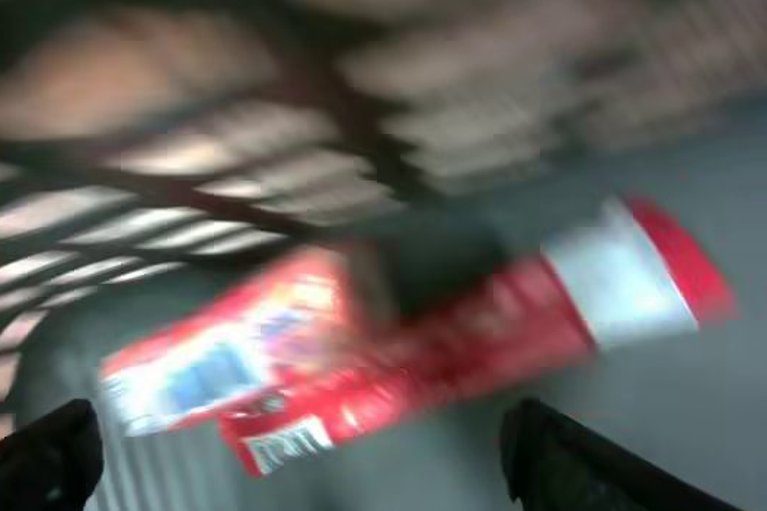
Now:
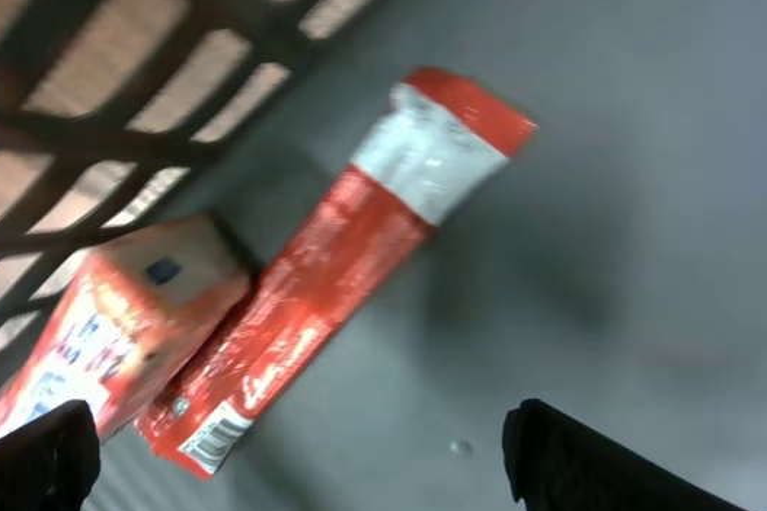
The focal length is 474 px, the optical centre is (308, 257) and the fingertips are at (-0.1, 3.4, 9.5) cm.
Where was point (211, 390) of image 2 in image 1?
[311, 401]
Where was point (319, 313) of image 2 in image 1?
[450, 382]
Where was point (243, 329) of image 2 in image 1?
[369, 362]
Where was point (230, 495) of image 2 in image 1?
[268, 500]
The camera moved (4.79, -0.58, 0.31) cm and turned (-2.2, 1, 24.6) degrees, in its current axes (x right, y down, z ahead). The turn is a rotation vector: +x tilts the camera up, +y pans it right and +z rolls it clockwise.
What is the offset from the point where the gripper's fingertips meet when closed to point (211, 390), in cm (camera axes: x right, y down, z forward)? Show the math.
Same point in image 1: (311, 401)
Lens distortion: small
Without the rotation = (311, 401) rotated by (2.2, -1, -24.6) degrees = (358, 369)
Disparity in x = 358 - 211 = 147 px
Pixels from centre = 358 - 308 = 50 px
Depth = (focal length * move right - pixels from centre * move ahead) / disparity = (474 * 4.79 - 50 * 0.31) / 147 = (2270.46 - 15.5) / 147 = 2254.96 / 147 = 15.3 cm
Right of the camera = (x - centre x) * depth / focal length = (211 - 308) * 15.3 / 474 = -3.1 cm
Down from the camera = (y - centre y) * depth / focal length = (390 - 257) * 15.3 / 474 = 4.3 cm
From the fingertips = (right, down, depth) - fingertips = (-3.1, 4.3, 15.3) - (-0.1, 3.4, 9.5) = (-3.0, 0.9, 5.8) cm
Would closing now pinch that exact spot? no
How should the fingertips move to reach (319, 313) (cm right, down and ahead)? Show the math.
Same point in image 1: (450, 382)
Lens distortion: small
Without the rotation = (450, 382) rotated by (2.2, -1, -24.6) degrees = (475, 295)
Disparity in x = 475 - 319 = 156 px
Pixels from centre = 475 - 308 = 167 px
Depth = (focal length * move right - pixels from centre * move ahead) / disparity = (474 * 4.79 - 167 * 0.31) / 156 = (2270.46 - 51.77) / 156 = 2218.69 / 156 = 14.2 cm
Right of the camera = (x - centre x) * depth / focal length = (319 - 308) * 14.2 / 474 = 0.3 cm
Down from the camera = (y - centre y) * depth / focal length = (313 - 257) * 14.2 / 474 = 1.7 cm
From the fingertips = (right, down, depth) - fingertips = (0.3, 1.7, 14.2) - (-0.1, 3.4, 9.5) = (0.4, -1.7, 4.7) cm
Would closing now pinch that exact spot? no
